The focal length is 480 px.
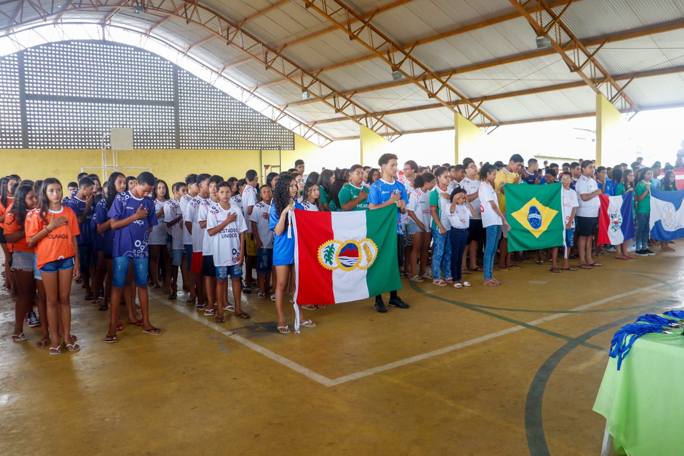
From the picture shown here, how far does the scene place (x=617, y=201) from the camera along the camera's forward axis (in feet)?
27.9

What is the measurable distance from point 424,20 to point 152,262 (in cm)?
1125

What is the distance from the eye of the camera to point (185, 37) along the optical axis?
19969 mm

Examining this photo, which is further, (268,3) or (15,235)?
(268,3)

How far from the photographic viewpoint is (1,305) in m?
6.07

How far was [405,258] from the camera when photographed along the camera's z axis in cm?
756

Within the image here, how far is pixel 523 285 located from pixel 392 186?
2.54 metres

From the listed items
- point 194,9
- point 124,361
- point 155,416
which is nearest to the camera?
point 155,416

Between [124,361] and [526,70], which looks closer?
[124,361]

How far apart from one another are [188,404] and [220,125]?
844 inches

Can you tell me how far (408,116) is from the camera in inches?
838

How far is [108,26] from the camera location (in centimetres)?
1977

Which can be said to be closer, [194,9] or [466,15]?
[466,15]

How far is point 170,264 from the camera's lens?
655cm

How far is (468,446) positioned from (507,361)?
1.36 m

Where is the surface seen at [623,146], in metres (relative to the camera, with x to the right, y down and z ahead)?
(9.28, -2.70, 15.76)

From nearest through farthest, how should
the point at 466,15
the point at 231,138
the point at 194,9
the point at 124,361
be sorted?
the point at 124,361 < the point at 466,15 < the point at 194,9 < the point at 231,138

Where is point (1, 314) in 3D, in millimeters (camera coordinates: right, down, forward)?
(-3997, 1020, 5617)

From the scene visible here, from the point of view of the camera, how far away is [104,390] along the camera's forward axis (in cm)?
341

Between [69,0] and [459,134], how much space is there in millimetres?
14509

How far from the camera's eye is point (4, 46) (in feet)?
58.9

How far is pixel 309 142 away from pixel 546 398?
79.0 feet

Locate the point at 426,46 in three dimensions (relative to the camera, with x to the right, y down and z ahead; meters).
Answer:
(2.76, -5.89, 15.56)
